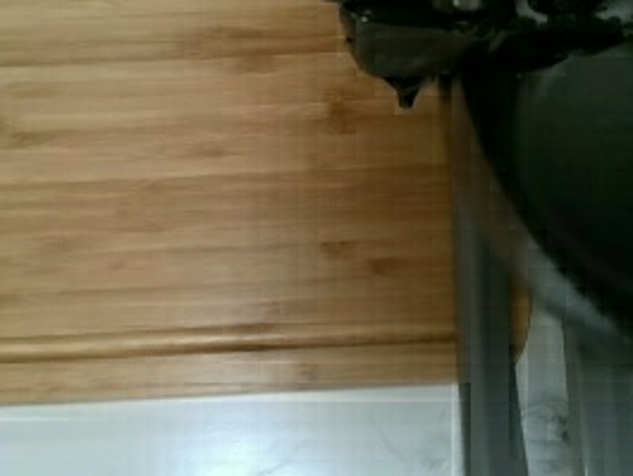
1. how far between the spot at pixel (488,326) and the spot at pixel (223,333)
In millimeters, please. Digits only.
97
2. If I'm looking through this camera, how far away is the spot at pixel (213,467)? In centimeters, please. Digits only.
27.8
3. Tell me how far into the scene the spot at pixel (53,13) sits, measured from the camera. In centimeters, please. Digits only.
31.0
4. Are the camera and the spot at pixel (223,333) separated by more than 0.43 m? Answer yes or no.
no
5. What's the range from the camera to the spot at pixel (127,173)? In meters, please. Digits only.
0.291
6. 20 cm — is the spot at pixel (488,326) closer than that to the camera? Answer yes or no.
no
